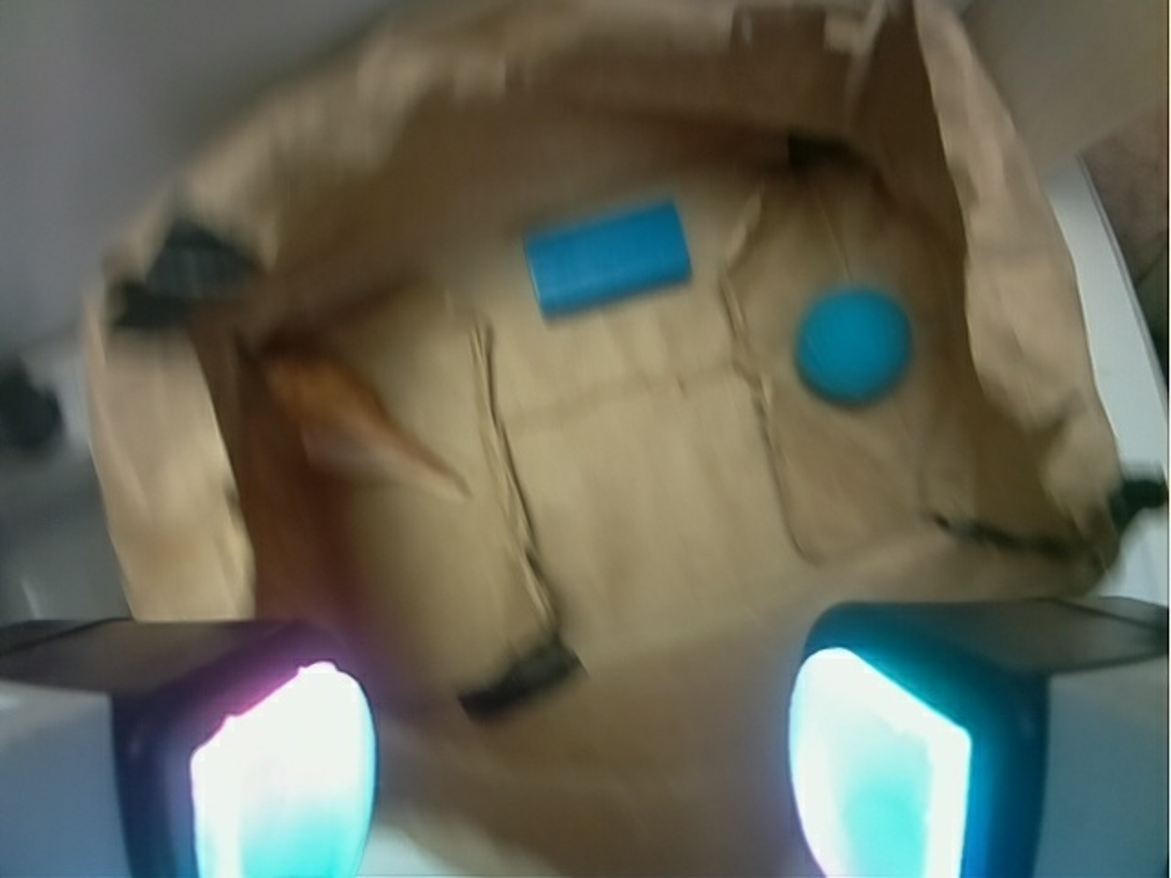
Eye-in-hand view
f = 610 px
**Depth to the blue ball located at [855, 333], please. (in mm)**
213 millimetres.

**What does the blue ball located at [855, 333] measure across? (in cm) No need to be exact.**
4 centimetres.

